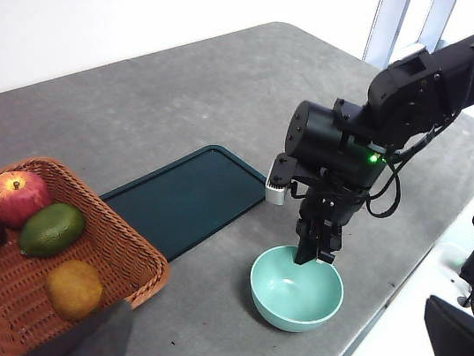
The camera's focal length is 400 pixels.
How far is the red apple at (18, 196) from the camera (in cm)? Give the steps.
Actual span: about 6.6 cm
Edges: (1, 174), (32, 214)
Span in pixels = sqrt((32 - 1)^2 + (214 - 174)^2) = 51 px
Depth = focal length * actual span / span in pixels = 400 * 6.6 / 51 = 51.8 cm
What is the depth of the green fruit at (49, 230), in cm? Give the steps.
Actual span: about 5.4 cm
Edges: (37, 213), (63, 249)
Span in pixels = sqrt((63 - 37)^2 + (249 - 213)^2) = 44 px
Depth = focal length * actual span / span in pixels = 400 * 5.4 / 44 = 49.1 cm
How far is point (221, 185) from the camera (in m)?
0.69
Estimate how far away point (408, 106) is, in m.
0.38
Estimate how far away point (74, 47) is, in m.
0.83
